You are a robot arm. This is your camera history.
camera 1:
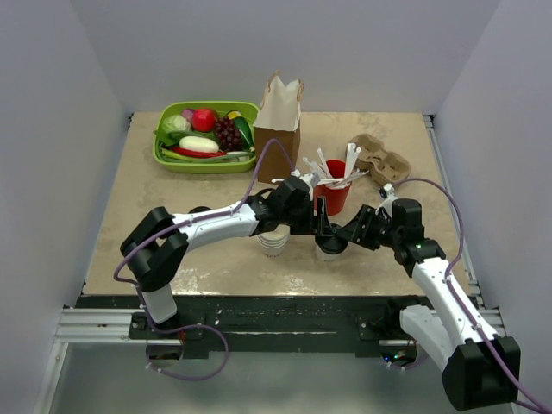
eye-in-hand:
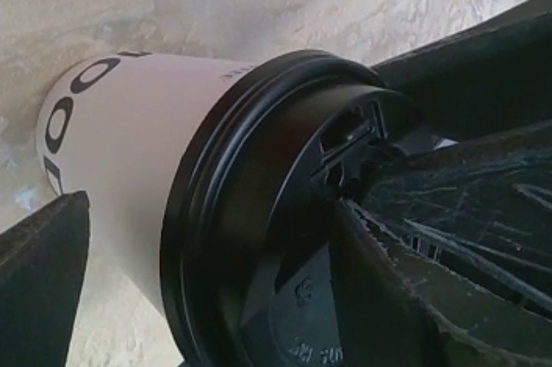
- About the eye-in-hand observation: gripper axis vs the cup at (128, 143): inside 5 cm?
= Yes
